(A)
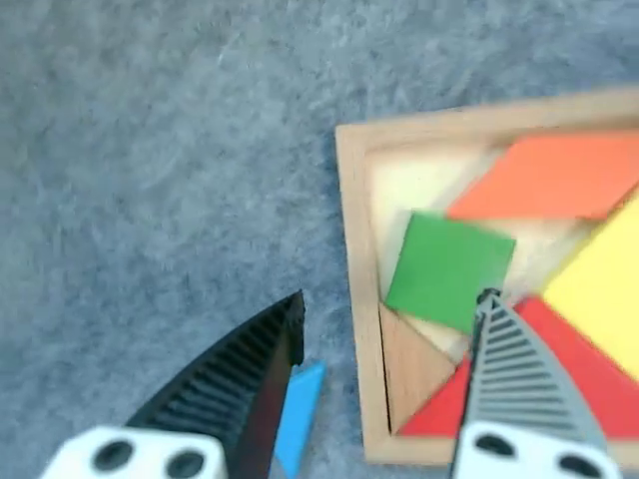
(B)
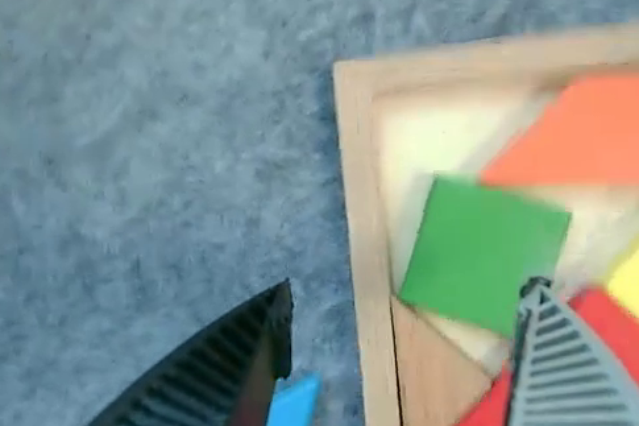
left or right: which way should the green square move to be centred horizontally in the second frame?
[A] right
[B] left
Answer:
[B] left
